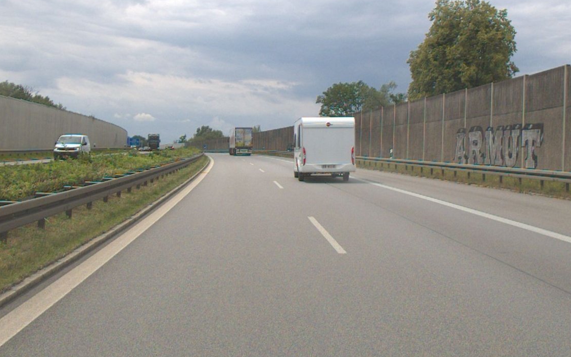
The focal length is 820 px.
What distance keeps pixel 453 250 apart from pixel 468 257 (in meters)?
0.78

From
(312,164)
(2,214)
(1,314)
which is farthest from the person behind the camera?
(312,164)

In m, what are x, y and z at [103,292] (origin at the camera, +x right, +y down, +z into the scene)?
(-1.90, 1.13, 8.66)

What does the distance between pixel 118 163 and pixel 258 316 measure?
1770 cm

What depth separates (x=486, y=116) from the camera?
3845 centimetres

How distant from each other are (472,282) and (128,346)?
4406 mm

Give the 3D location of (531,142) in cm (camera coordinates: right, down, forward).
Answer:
(982, -139, 3304)

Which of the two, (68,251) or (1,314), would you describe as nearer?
(1,314)

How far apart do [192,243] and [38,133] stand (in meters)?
64.8

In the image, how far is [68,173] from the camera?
17.0 metres

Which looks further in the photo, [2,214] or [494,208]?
[494,208]

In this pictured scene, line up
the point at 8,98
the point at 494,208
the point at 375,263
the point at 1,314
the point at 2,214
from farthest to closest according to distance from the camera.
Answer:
the point at 8,98 → the point at 494,208 → the point at 375,263 → the point at 2,214 → the point at 1,314

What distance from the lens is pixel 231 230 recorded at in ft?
49.5

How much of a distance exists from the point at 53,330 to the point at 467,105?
36.7 meters

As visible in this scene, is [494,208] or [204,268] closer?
[204,268]

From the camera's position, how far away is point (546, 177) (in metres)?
26.2

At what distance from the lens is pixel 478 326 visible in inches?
281

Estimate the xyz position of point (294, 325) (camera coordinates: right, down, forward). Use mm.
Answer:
(80, 1182, 7047)

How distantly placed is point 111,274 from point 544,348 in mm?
5418

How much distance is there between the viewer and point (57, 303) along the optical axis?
813 centimetres

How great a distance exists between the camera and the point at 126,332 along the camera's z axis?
6902 mm

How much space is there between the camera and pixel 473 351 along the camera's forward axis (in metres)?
6.23

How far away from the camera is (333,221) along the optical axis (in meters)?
16.6
